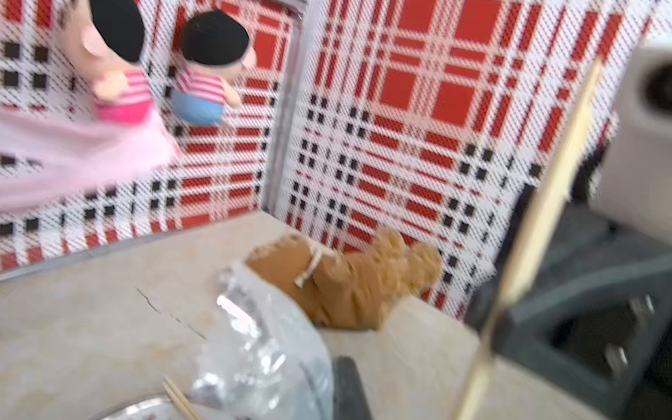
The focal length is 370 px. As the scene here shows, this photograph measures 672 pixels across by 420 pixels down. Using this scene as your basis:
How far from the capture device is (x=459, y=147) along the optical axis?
27.43 inches

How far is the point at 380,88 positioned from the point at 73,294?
0.61 meters

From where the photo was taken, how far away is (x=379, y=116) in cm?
76.6

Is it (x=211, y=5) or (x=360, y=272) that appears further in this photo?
(x=211, y=5)

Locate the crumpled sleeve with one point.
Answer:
(257, 344)

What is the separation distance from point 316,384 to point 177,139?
2.238 feet

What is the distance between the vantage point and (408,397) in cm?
49.1

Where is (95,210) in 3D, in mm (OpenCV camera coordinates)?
(-401, -2, 610)

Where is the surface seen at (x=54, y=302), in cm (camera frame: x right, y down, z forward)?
(-35.4, 10.6, 46.9)

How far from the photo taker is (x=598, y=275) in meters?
0.13

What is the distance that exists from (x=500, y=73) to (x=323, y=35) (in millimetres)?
381

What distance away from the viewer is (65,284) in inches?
19.76

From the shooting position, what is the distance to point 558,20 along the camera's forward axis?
57.7 cm

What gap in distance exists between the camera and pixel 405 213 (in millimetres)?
777

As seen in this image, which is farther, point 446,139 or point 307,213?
point 307,213

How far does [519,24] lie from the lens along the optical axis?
1.984 feet

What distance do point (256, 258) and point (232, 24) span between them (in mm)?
347

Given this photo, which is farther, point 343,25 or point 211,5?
point 343,25
